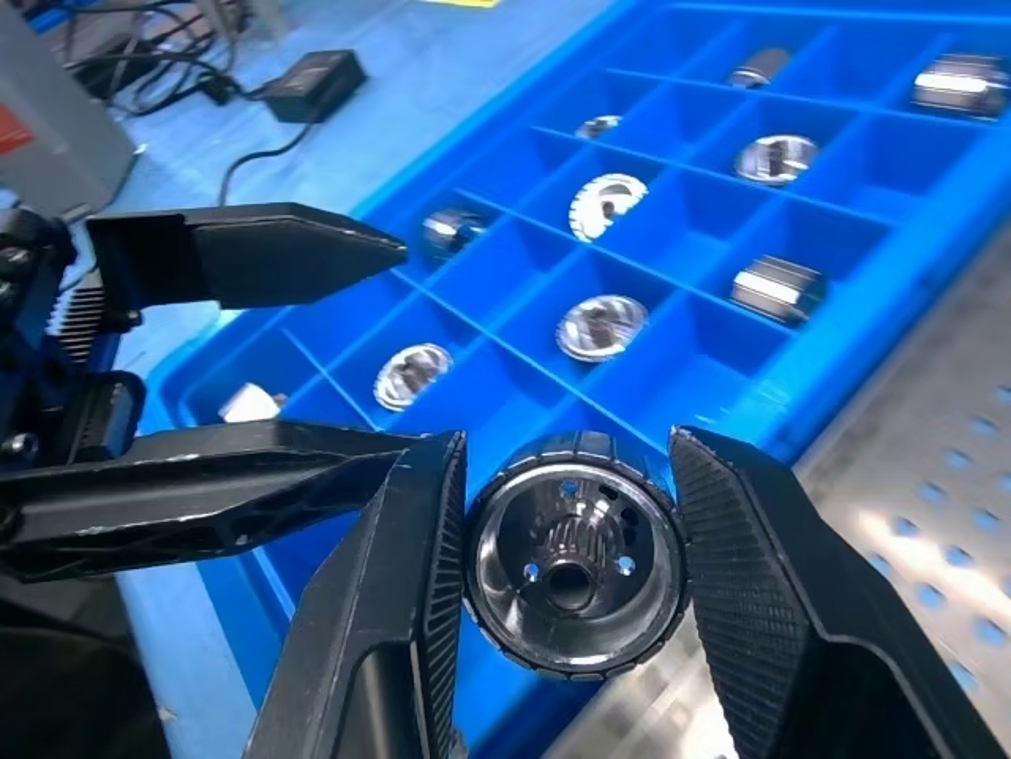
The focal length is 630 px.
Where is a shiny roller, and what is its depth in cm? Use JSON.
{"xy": [572, 554], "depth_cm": 9.2}
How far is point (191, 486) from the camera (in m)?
0.104
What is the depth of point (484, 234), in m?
0.275
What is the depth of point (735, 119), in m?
0.265
